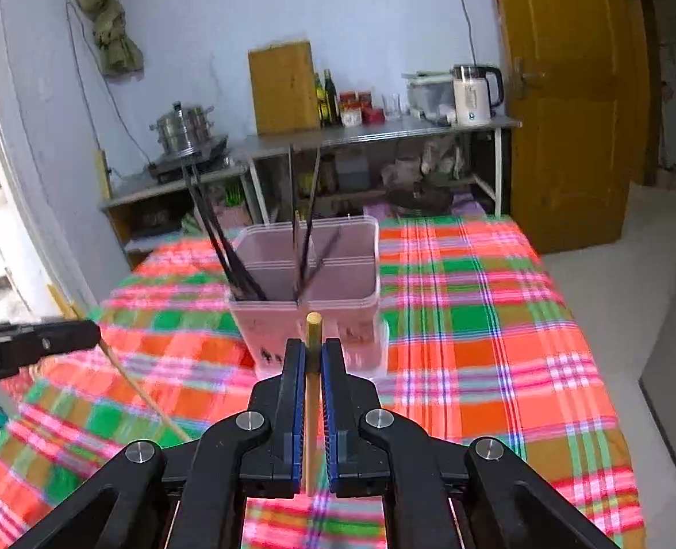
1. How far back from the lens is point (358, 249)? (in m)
0.369 m
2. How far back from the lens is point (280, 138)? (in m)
1.488 m
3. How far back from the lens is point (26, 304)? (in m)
1.718 m
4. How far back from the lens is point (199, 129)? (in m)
1.378 m
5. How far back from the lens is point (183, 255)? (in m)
0.680 m
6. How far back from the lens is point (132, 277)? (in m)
0.627 m
